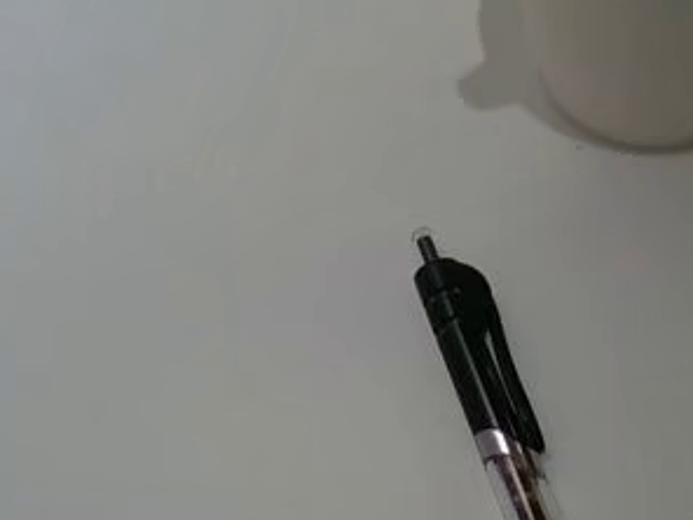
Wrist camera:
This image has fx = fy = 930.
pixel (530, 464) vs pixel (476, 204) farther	pixel (476, 204)
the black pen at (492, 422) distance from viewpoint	18.9 centimetres
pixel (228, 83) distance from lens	25.5 centimetres
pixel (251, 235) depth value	23.0 centimetres
